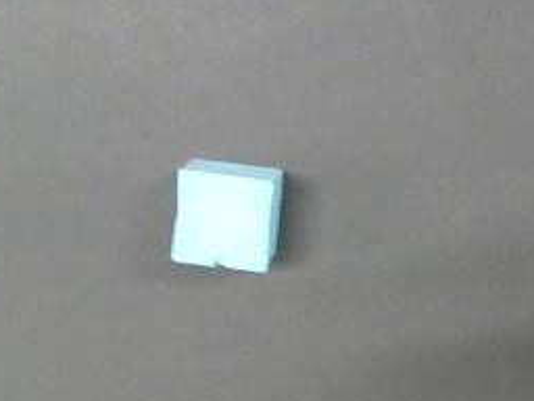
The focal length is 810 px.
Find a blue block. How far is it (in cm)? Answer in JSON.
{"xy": [228, 203], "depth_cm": 51.0}
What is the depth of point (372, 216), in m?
0.572
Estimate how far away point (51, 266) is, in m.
0.582
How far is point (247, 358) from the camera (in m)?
0.599
